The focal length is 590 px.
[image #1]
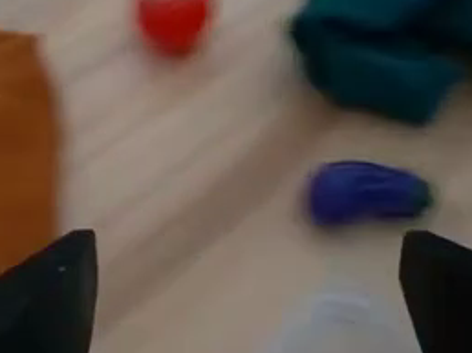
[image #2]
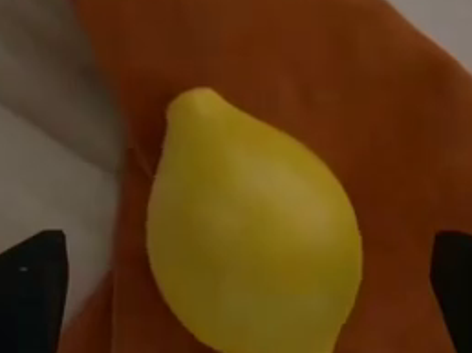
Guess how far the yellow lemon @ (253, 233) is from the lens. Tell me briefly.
4.4 in, roughly.
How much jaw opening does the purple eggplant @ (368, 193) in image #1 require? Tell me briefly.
Looks like 1.3 in.
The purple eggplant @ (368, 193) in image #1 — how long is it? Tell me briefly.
Probably 2.6 in.
